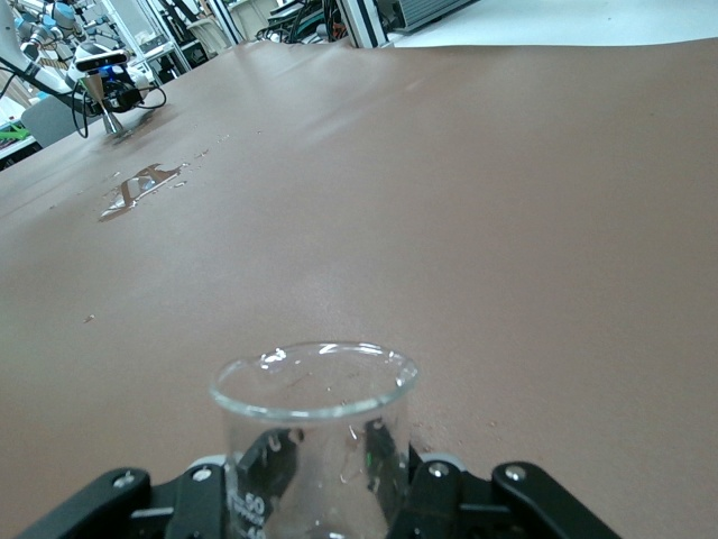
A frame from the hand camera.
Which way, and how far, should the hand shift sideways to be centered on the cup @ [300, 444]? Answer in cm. 0.6cm to the left
